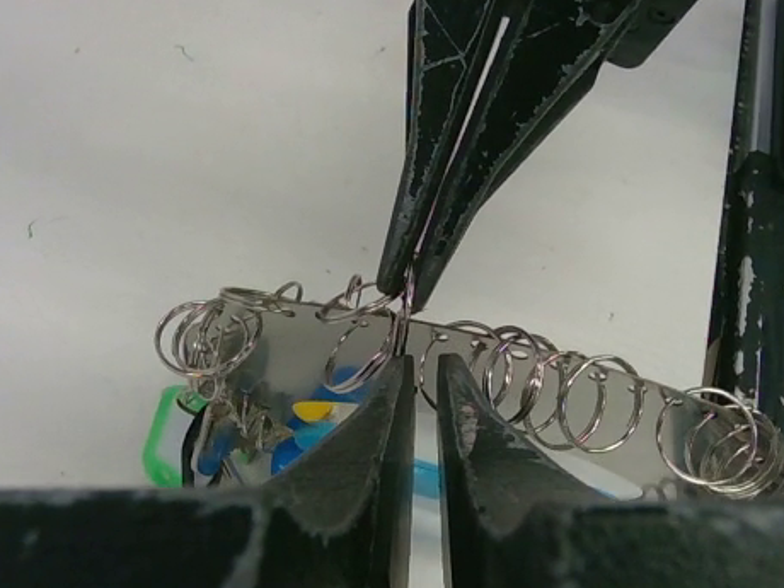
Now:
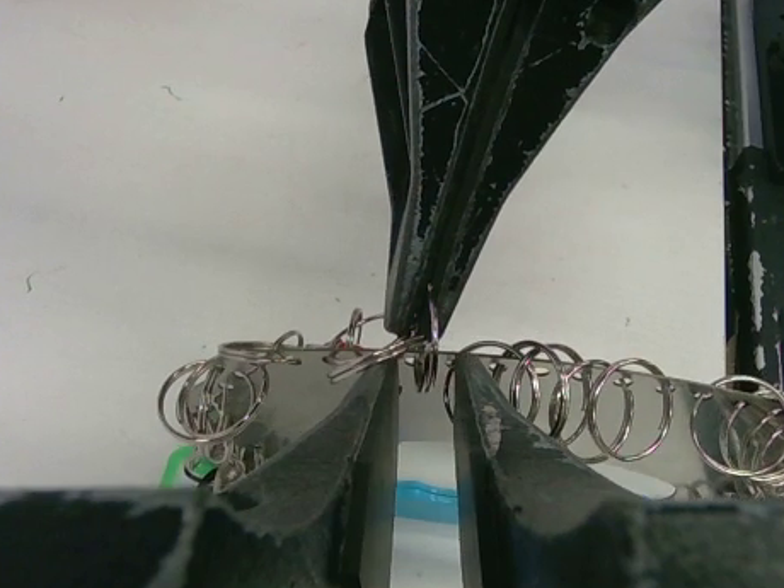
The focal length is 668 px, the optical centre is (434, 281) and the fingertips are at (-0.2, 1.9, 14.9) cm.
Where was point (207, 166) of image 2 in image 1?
[214, 128]
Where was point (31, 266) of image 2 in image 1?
[33, 214]
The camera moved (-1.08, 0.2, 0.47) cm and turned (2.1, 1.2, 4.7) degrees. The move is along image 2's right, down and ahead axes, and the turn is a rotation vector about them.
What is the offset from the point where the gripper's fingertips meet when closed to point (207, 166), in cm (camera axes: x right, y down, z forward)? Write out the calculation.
Same point in image 1: (214, 128)
Lens distortion: small
With the camera's turn undone = (214, 128) rotated by (-2.1, -1.2, -4.7) degrees = (189, 172)
Shift in x = 189 − 207 = -18 px
Pixels from centre = 189 − 434 = -245 px
Depth = (focal length × move right − pixels from centre × move ahead) / shift = (668 × (-1.08) − (-245) × 0.47) / (-18) = (-721.44 − (-115.15)) / (-18) = -606.29 / (-18) = 33.7 cm
Right of the camera ≈ -11.6 cm
Down from the camera ≈ -5.9 cm
Offset = (right, down, depth) − fingertips = (-11.6, -5.9, 33.7) − (-0.2, 1.9, 14.9) = (-11.4, -7.8, 18.8) cm
Between the fingers? no
